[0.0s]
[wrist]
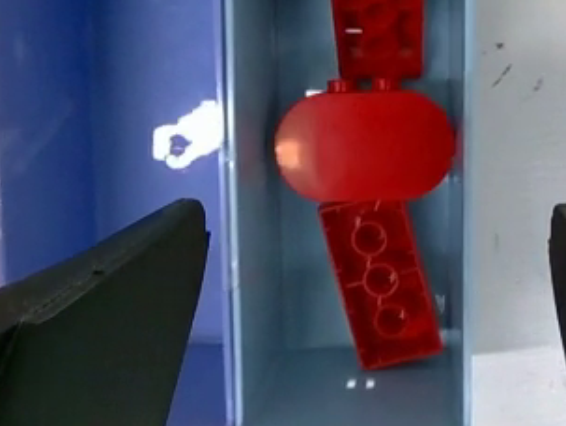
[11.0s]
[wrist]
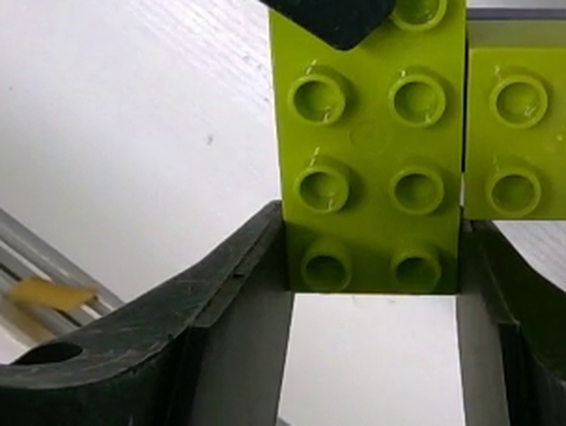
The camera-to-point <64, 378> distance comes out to 67 mm.
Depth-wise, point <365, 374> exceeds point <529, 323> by 199 mm.
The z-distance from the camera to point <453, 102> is 116 mm.
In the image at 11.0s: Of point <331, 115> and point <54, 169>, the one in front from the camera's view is point <331, 115>.
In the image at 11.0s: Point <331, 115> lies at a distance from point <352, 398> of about 194 mm.
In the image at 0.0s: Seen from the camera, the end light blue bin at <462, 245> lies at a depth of 226 mm.
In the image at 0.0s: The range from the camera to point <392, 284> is 269 mm.
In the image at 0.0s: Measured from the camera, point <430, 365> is 279 mm away.
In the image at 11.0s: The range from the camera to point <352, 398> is 290 mm.
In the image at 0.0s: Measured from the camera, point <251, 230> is 248 mm away.
